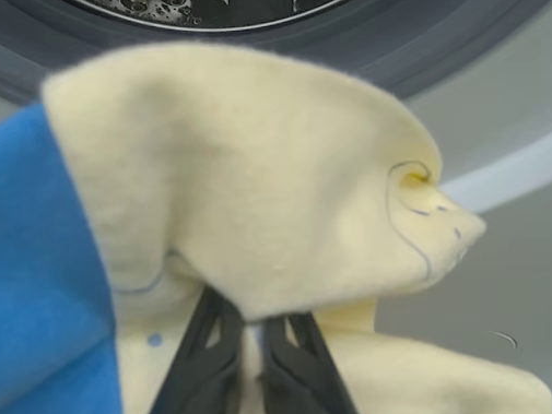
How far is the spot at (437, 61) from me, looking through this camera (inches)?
9.2 inches

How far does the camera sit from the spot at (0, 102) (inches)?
9.7 inches

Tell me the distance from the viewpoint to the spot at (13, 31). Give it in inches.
9.2 inches

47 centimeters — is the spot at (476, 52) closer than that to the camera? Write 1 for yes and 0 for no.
1

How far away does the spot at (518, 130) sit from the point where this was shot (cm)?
26.8 centimeters

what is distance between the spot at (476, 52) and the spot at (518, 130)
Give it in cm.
5.8 centimeters

